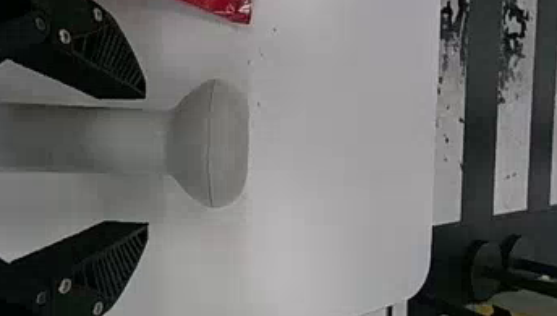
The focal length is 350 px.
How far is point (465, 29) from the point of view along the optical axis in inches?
68.30

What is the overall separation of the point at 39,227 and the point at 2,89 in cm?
7.4

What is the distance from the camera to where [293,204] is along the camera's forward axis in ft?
0.91

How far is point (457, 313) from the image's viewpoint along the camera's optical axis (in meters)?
1.20

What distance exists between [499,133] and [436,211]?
680 millimetres

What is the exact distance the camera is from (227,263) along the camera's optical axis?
0.25m

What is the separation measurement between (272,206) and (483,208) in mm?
1976

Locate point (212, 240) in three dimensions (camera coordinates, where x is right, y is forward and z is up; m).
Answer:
(-0.045, 0.240, -0.057)

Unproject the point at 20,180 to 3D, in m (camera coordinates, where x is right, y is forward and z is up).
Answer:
(-0.136, 0.178, -0.012)

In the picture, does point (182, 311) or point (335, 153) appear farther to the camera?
point (335, 153)

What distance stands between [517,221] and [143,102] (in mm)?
2448

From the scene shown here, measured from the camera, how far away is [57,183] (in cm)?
18.7

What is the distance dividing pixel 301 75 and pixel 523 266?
2352mm

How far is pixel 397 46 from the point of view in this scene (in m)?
0.33

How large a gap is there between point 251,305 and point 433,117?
0.26m

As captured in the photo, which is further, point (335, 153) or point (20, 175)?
point (335, 153)

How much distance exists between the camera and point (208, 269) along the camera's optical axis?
0.24 metres

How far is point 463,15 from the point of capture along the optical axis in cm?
172.4

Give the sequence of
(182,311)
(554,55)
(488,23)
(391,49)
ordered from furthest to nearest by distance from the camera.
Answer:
(554,55), (488,23), (391,49), (182,311)

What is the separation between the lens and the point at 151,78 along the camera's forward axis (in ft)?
0.70

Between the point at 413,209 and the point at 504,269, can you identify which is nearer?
the point at 413,209

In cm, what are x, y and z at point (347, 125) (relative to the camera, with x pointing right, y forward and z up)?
(5.8, 30.4, 2.8)

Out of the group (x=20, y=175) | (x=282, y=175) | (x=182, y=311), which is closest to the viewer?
(x=20, y=175)
